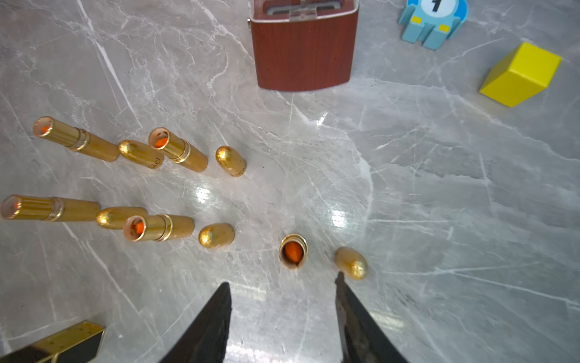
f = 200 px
Q1. Which is the more faraway one, the blue owl-shaped block near 433,19 or the yellow cube near 521,73?
[a] the yellow cube [b] the blue owl-shaped block
A1. [b] the blue owl-shaped block

Q2. Out of the uncapped gold metal lipstick tube near 293,251 and the loose gold cap near 230,162, which is closer in?
[a] the loose gold cap [b] the uncapped gold metal lipstick tube
A2. [b] the uncapped gold metal lipstick tube

Q3. Give the depth of the grey marbled tabletop near 439,188 relative to the camera.
[a] 292 mm [b] 176 mm [c] 485 mm
A3. [b] 176 mm

Q4. From this photo, how wide is the loose gold cap near 230,162?
[a] 69 mm [b] 18 mm [c] 35 mm [d] 135 mm
A4. [b] 18 mm

